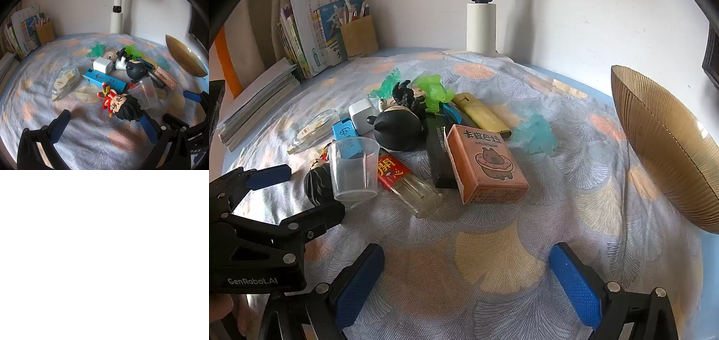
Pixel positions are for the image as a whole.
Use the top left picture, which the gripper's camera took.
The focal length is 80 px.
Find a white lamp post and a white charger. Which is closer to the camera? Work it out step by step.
White lamp post: pixel (117, 19), depth ≈ 21.0 cm
White charger: pixel (102, 65), depth ≈ 13.7 cm
Depths: 13.7 < 21.0
Closer to the camera: white charger
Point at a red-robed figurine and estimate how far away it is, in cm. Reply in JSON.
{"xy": [117, 103], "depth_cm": 9.2}
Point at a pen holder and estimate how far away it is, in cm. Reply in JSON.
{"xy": [45, 32], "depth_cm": 26.1}
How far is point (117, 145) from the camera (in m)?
0.083
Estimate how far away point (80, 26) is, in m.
0.323
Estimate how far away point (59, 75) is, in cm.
13.9
